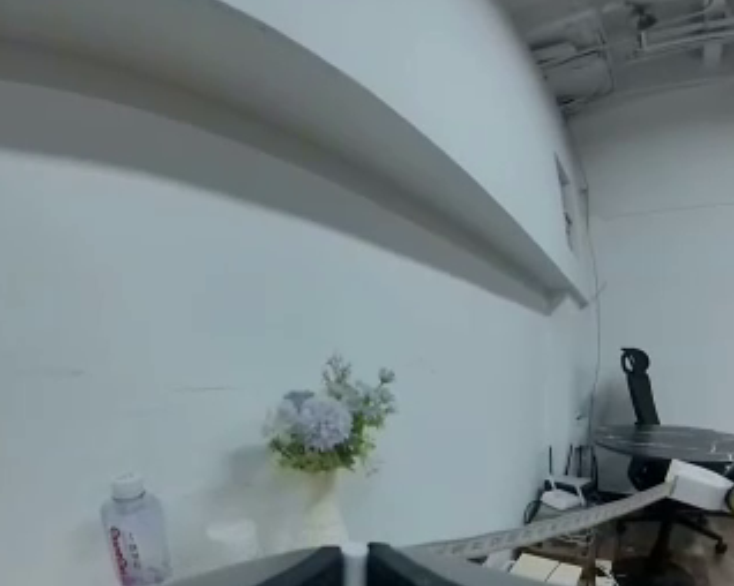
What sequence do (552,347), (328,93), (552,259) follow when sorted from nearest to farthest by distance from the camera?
(328,93)
(552,259)
(552,347)

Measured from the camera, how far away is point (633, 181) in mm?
2304

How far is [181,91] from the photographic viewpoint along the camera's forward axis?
1.492 feet

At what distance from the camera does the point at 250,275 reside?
1.635ft

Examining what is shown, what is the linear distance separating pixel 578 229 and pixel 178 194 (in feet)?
8.020

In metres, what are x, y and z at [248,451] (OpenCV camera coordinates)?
(-0.170, 0.220, 0.439)

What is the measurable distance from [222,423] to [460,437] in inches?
28.98

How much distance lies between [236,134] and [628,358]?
2.372 meters

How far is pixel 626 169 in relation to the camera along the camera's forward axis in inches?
92.43

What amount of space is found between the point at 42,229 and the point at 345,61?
17.43 inches

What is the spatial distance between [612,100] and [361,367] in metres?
3.205

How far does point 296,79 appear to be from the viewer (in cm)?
47.6

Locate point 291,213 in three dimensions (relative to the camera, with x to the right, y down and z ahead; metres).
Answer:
(-0.123, -0.135, 0.581)

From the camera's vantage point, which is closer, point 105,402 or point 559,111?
point 105,402

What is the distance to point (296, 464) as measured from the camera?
1.175 ft

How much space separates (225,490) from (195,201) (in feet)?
1.313

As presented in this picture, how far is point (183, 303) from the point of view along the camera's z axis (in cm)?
41.3

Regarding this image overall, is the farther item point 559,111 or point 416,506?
point 559,111

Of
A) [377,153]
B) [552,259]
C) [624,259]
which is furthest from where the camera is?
[624,259]

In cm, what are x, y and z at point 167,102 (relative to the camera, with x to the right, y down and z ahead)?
(-27.0, -28.0, 43.6)

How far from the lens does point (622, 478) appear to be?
1972mm

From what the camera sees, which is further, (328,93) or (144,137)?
(328,93)

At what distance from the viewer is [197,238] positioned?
444 mm
